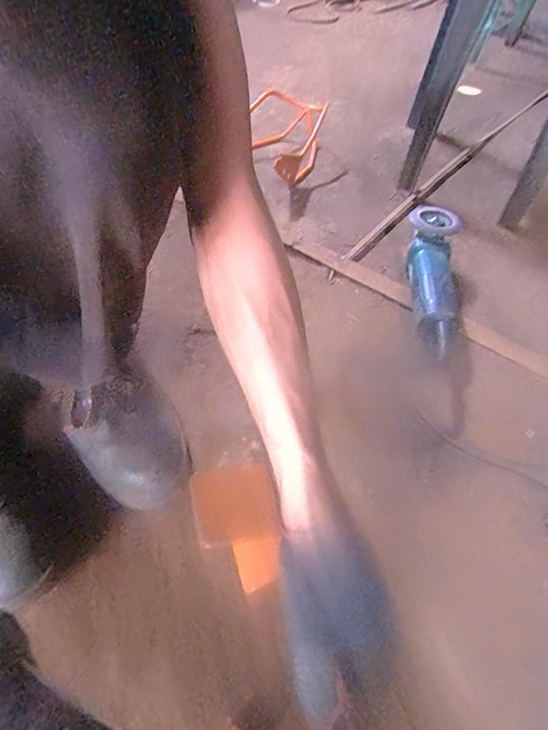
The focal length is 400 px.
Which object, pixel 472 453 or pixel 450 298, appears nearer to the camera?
pixel 472 453

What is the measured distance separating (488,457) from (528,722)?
10.10 inches

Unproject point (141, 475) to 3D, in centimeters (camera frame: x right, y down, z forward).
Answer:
(-13.3, 11.1, 39.7)

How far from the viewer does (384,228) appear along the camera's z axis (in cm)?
79.2

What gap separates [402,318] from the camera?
623mm

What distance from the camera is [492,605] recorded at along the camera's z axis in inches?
15.48

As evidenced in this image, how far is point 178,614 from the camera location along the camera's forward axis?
0.38 metres

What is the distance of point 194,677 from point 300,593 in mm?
172

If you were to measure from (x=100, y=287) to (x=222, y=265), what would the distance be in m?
0.09

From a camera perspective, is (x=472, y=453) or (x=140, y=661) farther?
(x=472, y=453)

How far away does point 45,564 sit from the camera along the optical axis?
36.7 centimetres

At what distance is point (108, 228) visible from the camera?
0.27m

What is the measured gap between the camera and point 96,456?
1.370 feet

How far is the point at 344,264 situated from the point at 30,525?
59.2 cm

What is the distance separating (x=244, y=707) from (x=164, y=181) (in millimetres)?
415

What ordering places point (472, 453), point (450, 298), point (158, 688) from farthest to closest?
point (450, 298)
point (472, 453)
point (158, 688)

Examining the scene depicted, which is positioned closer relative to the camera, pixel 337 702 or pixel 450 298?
pixel 337 702

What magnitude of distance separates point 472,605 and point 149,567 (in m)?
0.33

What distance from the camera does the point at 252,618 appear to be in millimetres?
372

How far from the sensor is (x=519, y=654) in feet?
1.19

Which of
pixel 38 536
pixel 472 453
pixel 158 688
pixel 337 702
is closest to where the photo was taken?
pixel 337 702

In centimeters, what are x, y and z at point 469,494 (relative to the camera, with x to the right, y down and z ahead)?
(23.2, 15.5, 47.0)

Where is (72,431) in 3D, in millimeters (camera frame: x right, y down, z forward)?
(-214, 70, 420)
